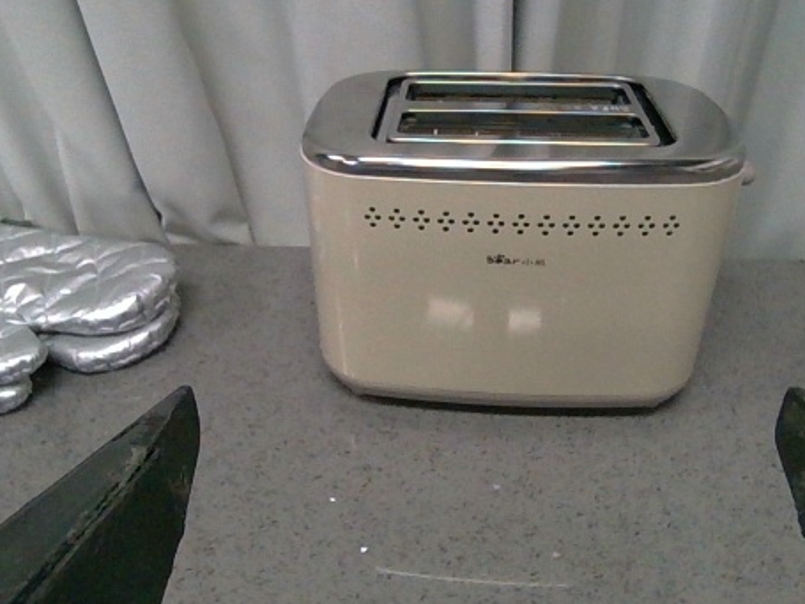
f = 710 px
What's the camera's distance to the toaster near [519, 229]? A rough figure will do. Maybe 0.38 metres.
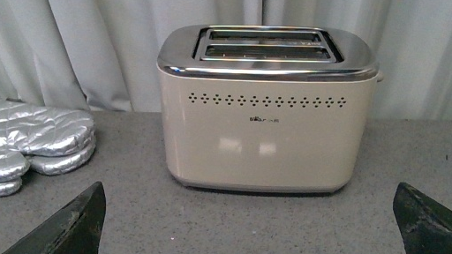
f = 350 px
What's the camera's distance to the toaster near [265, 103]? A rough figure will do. Maybe 0.38 metres.
